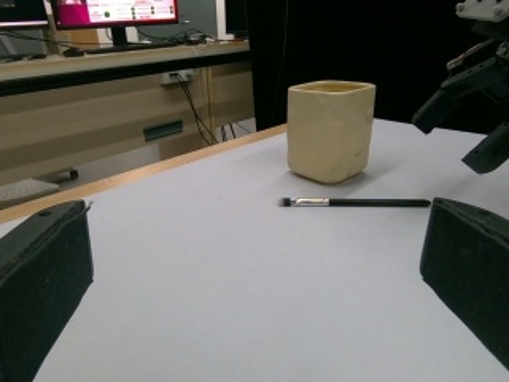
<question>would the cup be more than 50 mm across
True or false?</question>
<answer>true</answer>
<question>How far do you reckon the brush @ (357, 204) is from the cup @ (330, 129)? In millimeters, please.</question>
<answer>around 87 mm</answer>
